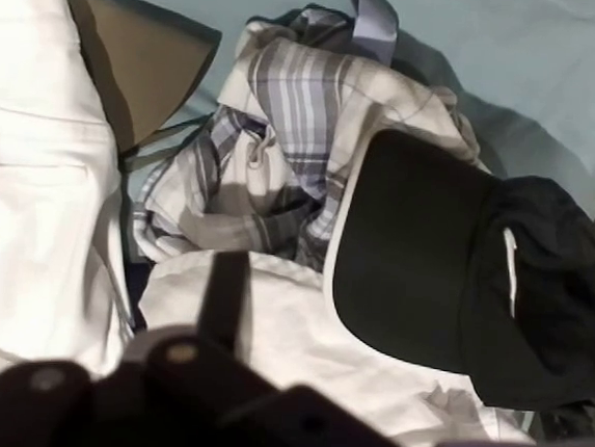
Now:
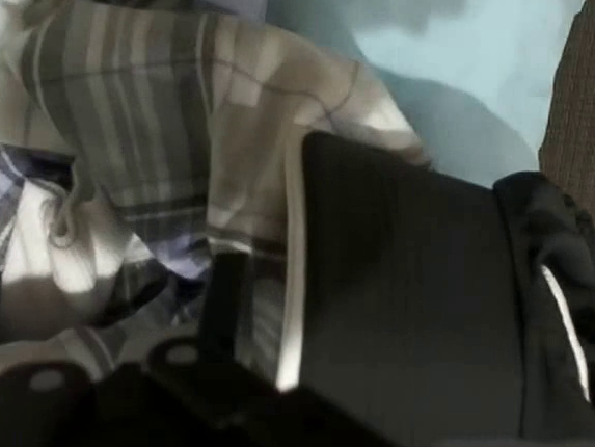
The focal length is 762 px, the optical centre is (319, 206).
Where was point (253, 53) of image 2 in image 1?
[367, 81]
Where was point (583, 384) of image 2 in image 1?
[507, 295]
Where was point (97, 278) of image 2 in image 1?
[268, 189]
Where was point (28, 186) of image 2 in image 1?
[242, 133]
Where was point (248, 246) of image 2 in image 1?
[342, 184]
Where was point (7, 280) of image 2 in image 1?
[223, 182]
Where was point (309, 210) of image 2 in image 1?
[365, 168]
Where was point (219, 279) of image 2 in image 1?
on the gripper
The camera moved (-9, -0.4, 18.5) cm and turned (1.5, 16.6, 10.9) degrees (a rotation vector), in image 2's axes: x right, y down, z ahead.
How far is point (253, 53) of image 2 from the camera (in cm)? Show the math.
Same point in image 1: (367, 81)
Lens distortion: small
Corrected for the turn = (367, 81) rotated by (-1.5, -16.6, -10.9) degrees = (121, 113)
Parallax in x = 121 - 253 = -132 px
Pixels from centre = 121 - 319 = -198 px
Depth = (focal length · move right - pixels from centre · move ahead) / parallax = (762 · (-9) - (-198) · 18.5) / (-132) = (-6858 - (-3663)) / (-132) = -3195 / (-132) = 24.2 cm
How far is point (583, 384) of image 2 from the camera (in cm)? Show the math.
Same point in image 1: (507, 295)
Lens distortion: small
Corrected for the turn = (507, 295) rotated by (-1.5, -16.6, -10.9) degrees = (299, 297)
Parallax in x = 299 - 583 = -284 px
Pixels from centre = 299 - 319 = -20 px
Depth = (focal length · move right - pixels from centre · move ahead) / parallax = (762 · (-9) - (-20) · 18.5) / (-284) = (-6858 - (-370)) / (-284) = -6488 / (-284) = 22.8 cm
